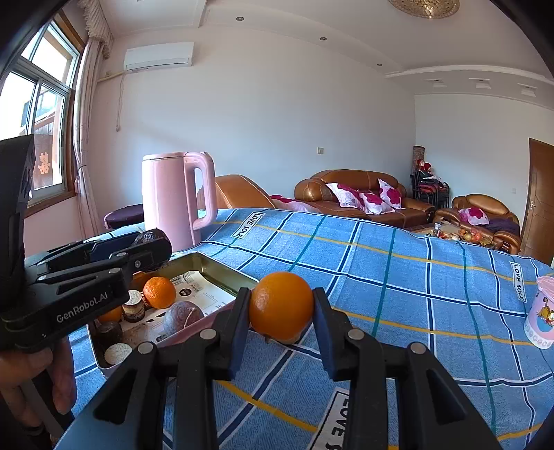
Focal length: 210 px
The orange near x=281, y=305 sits 10 cm from the camera.
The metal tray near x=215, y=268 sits 30 cm from the camera.
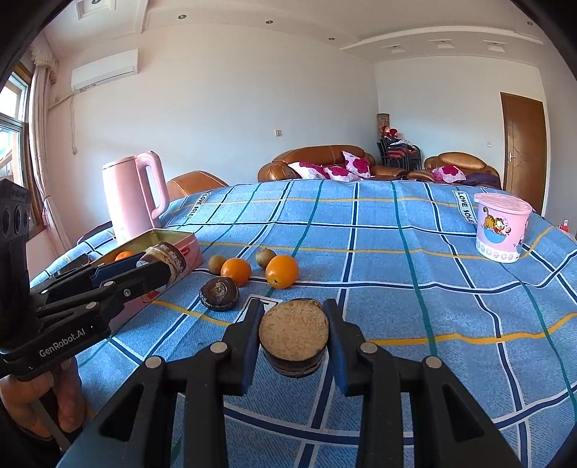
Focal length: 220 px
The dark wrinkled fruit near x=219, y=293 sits 21 cm from the camera.
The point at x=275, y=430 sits 10 cm from the camera.
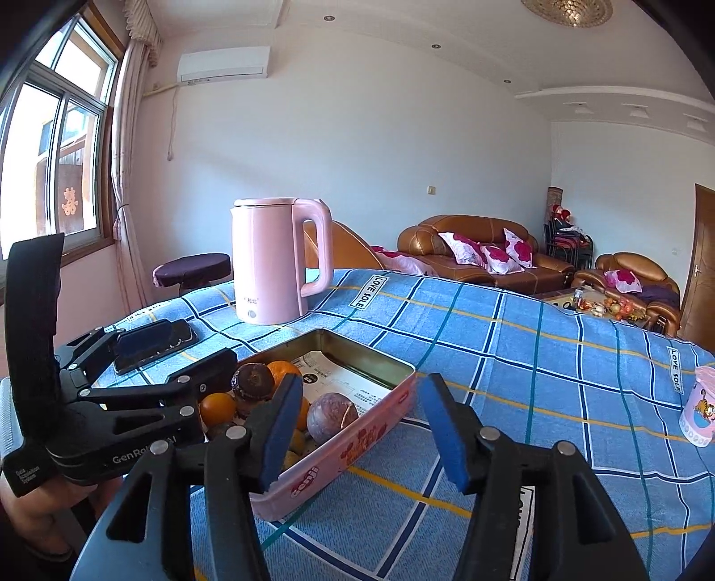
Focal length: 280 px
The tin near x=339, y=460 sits 19 cm from the camera.
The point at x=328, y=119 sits 201 cm from the camera.
